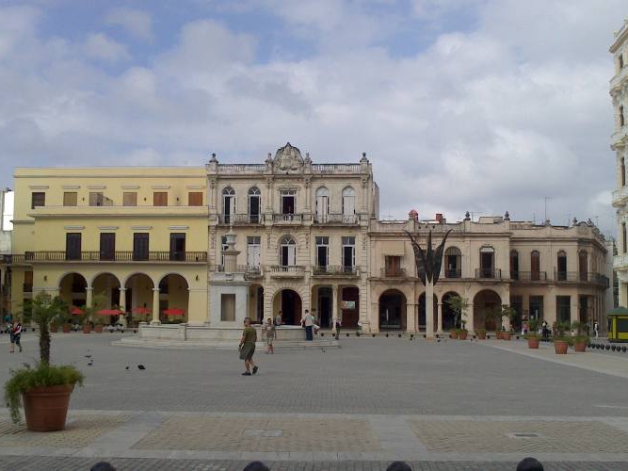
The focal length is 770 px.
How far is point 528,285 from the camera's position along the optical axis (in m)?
61.2

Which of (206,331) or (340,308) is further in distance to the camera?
(340,308)

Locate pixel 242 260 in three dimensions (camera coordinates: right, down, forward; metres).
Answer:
(-5.60, 1.95, 60.08)

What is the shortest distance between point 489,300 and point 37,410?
178 ft

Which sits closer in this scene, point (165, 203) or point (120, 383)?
point (120, 383)

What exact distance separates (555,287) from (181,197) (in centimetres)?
3063

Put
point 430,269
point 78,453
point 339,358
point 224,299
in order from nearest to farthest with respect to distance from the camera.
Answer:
point 78,453 → point 339,358 → point 224,299 → point 430,269

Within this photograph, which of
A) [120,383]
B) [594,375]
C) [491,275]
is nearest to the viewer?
[120,383]

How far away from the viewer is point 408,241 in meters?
59.9

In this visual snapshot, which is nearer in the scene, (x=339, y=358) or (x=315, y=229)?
(x=339, y=358)

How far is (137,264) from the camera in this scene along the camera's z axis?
59.9 meters

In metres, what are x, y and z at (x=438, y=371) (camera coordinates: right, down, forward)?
(3.60, 3.94, 22.33)

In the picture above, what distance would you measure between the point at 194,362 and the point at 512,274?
41588 millimetres

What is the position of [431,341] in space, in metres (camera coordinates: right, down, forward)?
(6.68, 6.02, 43.75)

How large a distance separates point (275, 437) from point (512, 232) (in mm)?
52730

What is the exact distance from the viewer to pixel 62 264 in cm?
6035

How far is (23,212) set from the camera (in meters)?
63.4

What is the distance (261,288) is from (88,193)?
16.2 m

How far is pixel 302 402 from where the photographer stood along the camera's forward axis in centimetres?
1451

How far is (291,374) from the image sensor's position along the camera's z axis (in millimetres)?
20683

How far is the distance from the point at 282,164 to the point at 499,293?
1953 cm

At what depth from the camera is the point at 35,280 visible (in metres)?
60.4

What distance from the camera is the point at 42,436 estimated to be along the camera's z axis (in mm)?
10474
